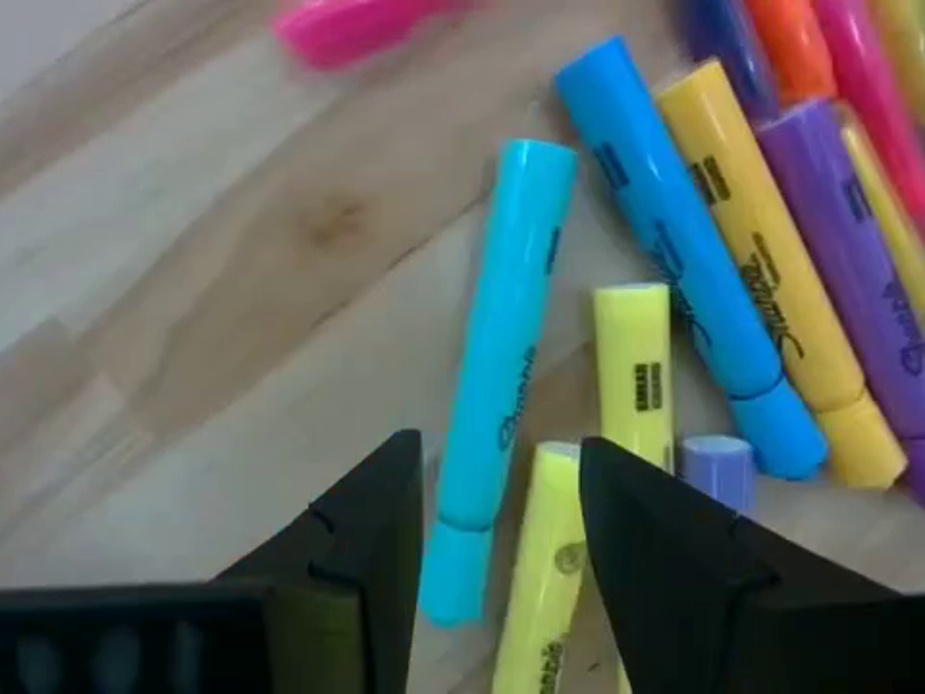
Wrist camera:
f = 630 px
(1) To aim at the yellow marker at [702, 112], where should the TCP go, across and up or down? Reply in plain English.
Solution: The lateral and vertical move bringing the gripper in line with the yellow marker at [702, 112] is 4.8 centimetres to the right and 5.8 centimetres up.
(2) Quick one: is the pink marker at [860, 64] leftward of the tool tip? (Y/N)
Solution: N
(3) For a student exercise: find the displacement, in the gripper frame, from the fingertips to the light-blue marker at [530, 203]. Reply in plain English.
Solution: Along the gripper's own axes, the light-blue marker at [530, 203] is offset from the fingertips by 0.8 centimetres to the right, 3.9 centimetres up and 4.9 centimetres forward.
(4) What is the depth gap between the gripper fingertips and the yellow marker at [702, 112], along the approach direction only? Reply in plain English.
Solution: Counting only the direction the gripper points, the yellow marker at [702, 112] is ahead of the jaw tips by 5.9 centimetres.
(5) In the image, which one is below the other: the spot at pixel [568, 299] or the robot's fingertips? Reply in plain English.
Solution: In the image, the robot's fingertips are below the spot at pixel [568, 299].
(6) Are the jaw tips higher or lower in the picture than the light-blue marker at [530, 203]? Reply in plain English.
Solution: In the picture, the jaw tips appear lower than the light-blue marker at [530, 203].
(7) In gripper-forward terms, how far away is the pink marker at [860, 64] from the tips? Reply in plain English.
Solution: The along-axis distance from the fingertips to the pink marker at [860, 64] works out to 7.2 centimetres.
